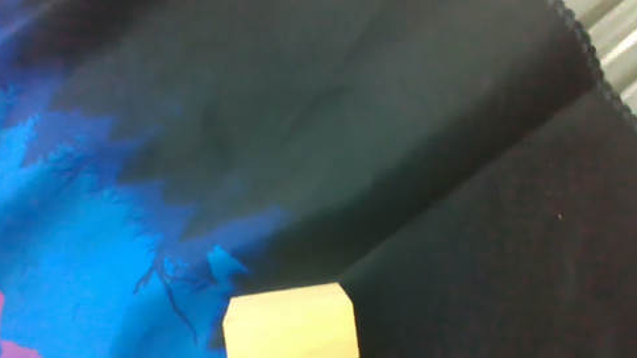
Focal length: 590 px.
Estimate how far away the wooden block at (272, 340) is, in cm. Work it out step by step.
True span ≈ 6.0 cm
Opposite edges: (227, 347), (356, 329)
Apparent span = √((356 − 227)² + (347 − 329)²) = 130 px
Distance = focal length × true span ÷ apparent span = 590 × 6.0 ÷ 130 = 27.2 cm
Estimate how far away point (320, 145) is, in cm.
32.7
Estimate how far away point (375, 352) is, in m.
0.333
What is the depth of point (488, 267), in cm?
33.1
